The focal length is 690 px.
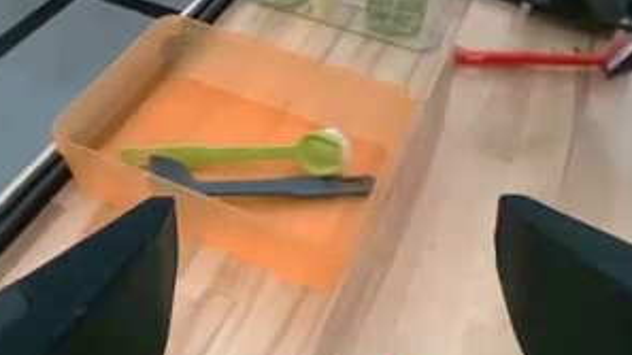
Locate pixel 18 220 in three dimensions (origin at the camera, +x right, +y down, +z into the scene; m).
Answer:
(-0.233, 0.033, 0.532)

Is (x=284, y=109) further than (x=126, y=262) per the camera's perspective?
Yes

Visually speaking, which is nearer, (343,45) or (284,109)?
(284,109)

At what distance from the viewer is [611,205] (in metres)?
0.62

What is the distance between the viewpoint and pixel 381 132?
2.064 feet

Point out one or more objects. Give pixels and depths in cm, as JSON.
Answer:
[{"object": "orange tray", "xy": [152, 88], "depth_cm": 65.2}, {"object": "green brush", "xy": [258, 156], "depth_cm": 59.6}]

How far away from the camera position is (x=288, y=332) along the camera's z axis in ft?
1.66

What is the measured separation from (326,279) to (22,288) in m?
0.46

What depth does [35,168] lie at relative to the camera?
0.56 meters

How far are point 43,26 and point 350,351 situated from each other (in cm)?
184.4

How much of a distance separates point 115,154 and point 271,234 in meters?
0.18

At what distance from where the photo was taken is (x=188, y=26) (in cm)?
63.9

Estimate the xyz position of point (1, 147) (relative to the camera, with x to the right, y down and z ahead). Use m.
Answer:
(-0.797, -0.075, 1.698)

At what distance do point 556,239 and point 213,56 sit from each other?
586mm

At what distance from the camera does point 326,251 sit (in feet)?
1.69

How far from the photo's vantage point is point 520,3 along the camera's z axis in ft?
2.69

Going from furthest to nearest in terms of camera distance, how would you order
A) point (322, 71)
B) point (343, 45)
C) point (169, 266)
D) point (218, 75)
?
1. point (343, 45)
2. point (218, 75)
3. point (322, 71)
4. point (169, 266)

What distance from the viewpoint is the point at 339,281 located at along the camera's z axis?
0.54m
